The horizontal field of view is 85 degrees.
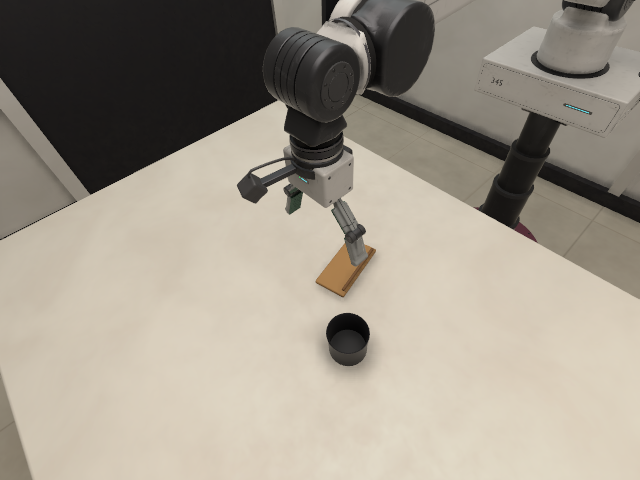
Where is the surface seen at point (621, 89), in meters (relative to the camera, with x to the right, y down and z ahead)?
(0.744, -0.371, 0.864)

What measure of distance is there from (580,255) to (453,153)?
101.5 cm

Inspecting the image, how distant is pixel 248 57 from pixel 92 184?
1.310 metres

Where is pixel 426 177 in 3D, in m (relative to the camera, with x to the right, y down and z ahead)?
(0.703, -0.412, 2.312)

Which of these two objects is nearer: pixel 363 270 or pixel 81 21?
pixel 363 270

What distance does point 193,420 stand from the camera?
0.745 meters

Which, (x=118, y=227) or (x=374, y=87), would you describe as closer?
(x=374, y=87)

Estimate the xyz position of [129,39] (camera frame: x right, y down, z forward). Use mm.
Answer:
(-1020, -1074, 1876)

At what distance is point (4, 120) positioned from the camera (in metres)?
1.785

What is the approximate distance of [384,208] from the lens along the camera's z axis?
110.6 cm

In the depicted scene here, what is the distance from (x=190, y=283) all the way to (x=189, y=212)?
28.5 cm

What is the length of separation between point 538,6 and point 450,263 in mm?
1712

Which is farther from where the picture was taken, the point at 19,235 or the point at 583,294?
the point at 19,235

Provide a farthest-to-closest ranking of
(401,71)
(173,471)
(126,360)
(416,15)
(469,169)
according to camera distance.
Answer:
1. (469,169)
2. (126,360)
3. (173,471)
4. (401,71)
5. (416,15)

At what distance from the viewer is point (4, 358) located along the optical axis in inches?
33.94

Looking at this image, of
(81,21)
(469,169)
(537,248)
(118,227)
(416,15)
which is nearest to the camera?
(416,15)

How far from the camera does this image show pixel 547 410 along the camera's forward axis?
716mm

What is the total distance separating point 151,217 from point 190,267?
0.274m

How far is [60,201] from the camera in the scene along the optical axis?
7.143ft

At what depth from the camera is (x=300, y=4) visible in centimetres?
256.2

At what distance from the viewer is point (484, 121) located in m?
2.383

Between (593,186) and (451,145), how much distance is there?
2.895ft

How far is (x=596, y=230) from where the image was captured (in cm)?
194.8
